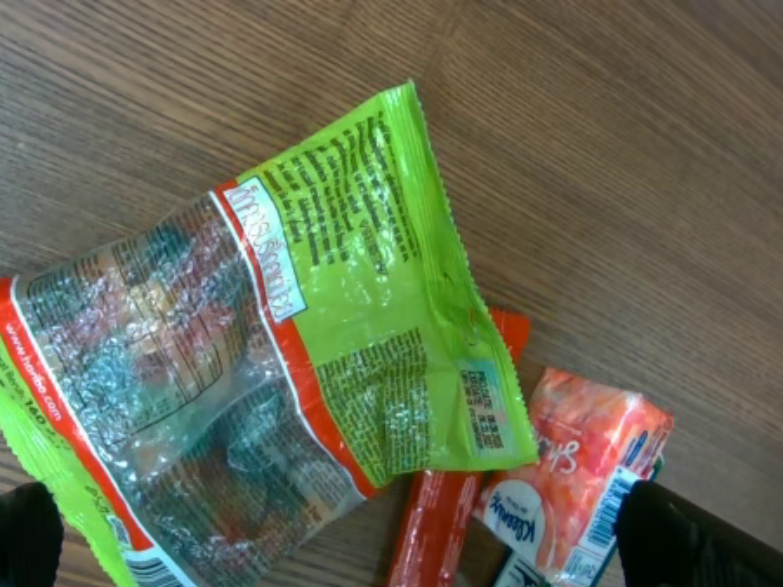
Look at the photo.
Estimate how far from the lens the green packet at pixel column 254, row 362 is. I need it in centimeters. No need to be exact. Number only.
18

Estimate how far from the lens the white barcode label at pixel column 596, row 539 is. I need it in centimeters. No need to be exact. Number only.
20

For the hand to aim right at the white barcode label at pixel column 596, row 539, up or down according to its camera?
down

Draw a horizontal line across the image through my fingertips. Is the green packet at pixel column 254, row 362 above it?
yes

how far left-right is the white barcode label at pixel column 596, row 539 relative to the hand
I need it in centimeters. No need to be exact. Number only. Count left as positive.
-9

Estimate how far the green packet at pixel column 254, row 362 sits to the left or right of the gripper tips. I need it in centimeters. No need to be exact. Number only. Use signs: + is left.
3

